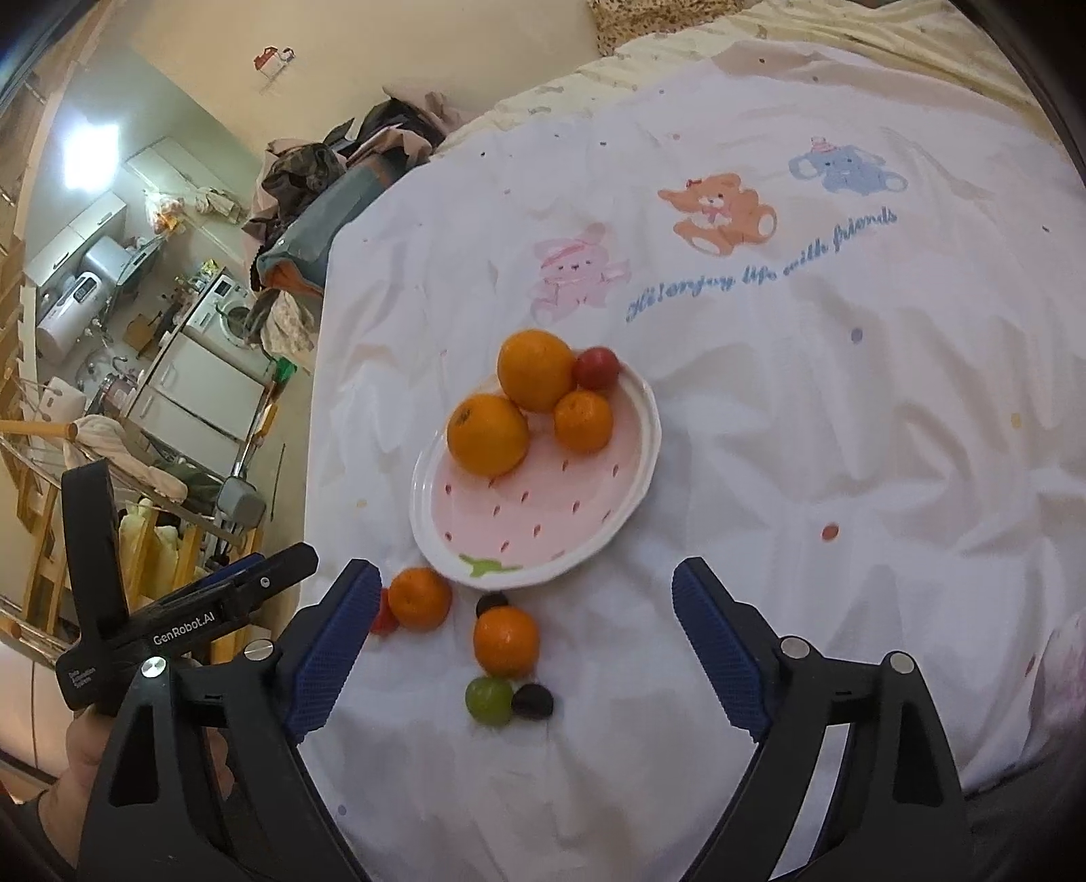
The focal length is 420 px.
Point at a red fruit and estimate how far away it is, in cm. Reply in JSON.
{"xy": [597, 366], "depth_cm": 28.1}
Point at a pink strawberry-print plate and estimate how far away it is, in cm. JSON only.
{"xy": [522, 528], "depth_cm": 28.9}
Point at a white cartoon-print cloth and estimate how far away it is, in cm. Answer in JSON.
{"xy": [839, 258], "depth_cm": 22.6}
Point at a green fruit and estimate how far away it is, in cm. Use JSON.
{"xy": [488, 696], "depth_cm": 20.9}
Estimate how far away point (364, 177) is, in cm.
70.2
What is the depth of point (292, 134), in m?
1.103
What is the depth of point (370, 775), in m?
0.216
